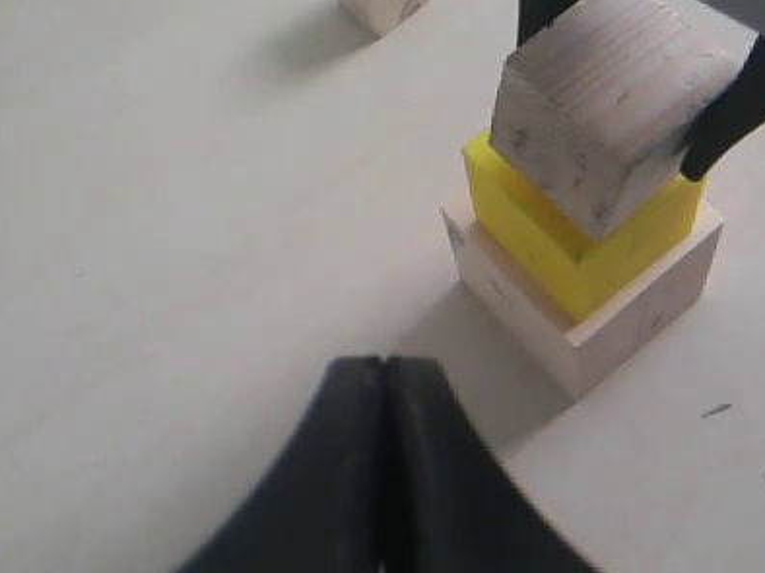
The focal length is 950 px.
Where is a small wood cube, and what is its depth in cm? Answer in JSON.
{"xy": [604, 92], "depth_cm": 26.3}
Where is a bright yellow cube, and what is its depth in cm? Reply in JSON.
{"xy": [577, 270], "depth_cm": 31.4}
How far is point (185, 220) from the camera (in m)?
0.508
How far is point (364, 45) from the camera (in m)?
0.544
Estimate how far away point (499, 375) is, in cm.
43.8
